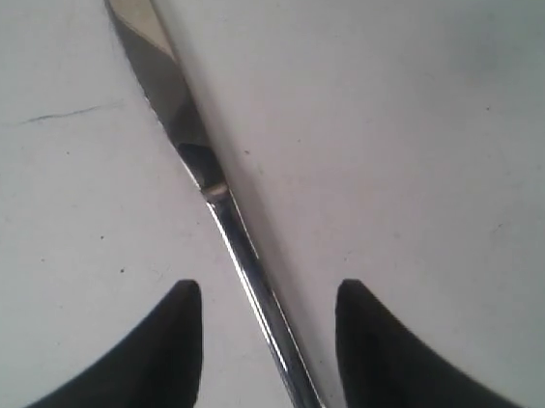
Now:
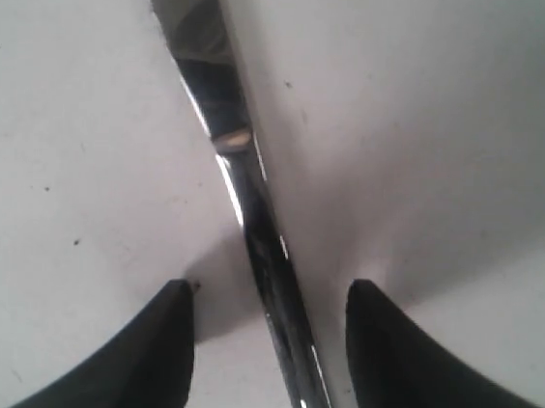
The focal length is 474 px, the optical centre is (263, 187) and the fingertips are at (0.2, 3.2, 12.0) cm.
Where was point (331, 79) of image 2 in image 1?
[274, 145]
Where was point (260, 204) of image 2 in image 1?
[241, 233]
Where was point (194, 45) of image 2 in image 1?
[184, 133]
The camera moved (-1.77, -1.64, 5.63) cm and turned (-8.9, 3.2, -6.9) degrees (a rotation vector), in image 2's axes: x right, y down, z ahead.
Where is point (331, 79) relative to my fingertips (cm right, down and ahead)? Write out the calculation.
In image 1: (274, 145)
Lens distortion: small
Corrected for the turn = (274, 145) rotated by (8.9, -3.2, 6.9) degrees = (257, 69)
Parallax in x = 257 − 331 = -74 px
Pixels from centre = 257 − 263 = -6 px
Depth = (focal length × move right − pixels from centre × move ahead) / parallax = (474 × (-1.77) − (-6) × 5.63) / (-74) = (-838.98 − (-33.78)) / (-74) = -805.2 / (-74) = 10.9 cm
Right of the camera = (x − centre x) × depth / focal length = (331 − 263) × 10.9 / 474 = 1.6 cm
Down from the camera = (y − centre y) × depth / focal length = (79 − 187) × 10.9 / 474 = -2.5 cm
Offset = (right, down, depth) − fingertips = (1.6, -2.5, 10.9) − (0.2, 3.2, 12.0) = (1.4, -5.7, -1.1) cm
Would closing now pinch that exact spot? no
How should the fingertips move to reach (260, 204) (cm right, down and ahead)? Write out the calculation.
In image 1: (241, 233)
Lens distortion: small
Corrected for the turn = (241, 233) rotated by (8.9, -3.2, 6.9) degrees = (214, 155)
Parallax in y = 155 − 204 = -49 px
Pixels from centre = 155 − 187 = -32 px
Depth = (focal length × move down − pixels from centre × move ahead) / parallax = (474 × (-1.64) − (-32) × 5.63) / (-49) = (-777.36 − (-180.16)) / (-49) = -597.2 / (-49) = 12.2 cm
Right of the camera = (x − centre x) × depth / focal length = (260 − 263) × 12.2 / 474 = -0.1 cm
Down from the camera = (y − centre y) × depth / focal length = (204 − 187) × 12.2 / 474 = 0.4 cm
Offset = (right, down, depth) − fingertips = (-0.1, 0.4, 12.2) − (0.2, 3.2, 12.0) = (-0.3, -2.8, 0.2) cm
Would closing now pinch that exact spot? no
